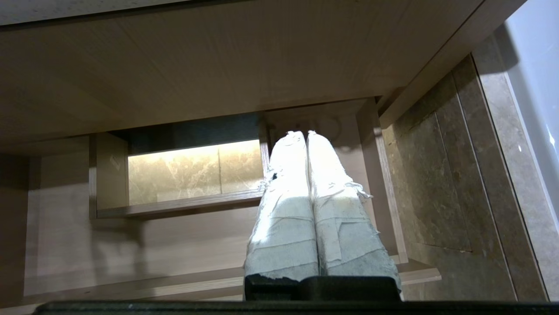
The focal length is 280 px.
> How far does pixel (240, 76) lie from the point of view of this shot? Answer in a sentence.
Measured from the camera, pixel (240, 76) is 43.1 cm away.
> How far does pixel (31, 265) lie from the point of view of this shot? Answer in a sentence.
Measured from the camera, pixel (31, 265) is 72.8 cm away.
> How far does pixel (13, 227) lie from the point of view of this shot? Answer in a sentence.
Measured from the camera, pixel (13, 227) is 71.2 cm away.
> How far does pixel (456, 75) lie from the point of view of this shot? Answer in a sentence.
Measured from the camera, pixel (456, 75) is 52.3 cm away.
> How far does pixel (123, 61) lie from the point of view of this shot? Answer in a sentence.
Measured from the camera, pixel (123, 61) is 34.6 cm away.
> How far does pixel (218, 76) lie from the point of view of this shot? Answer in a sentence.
Measured from the camera, pixel (218, 76) is 42.1 cm away.
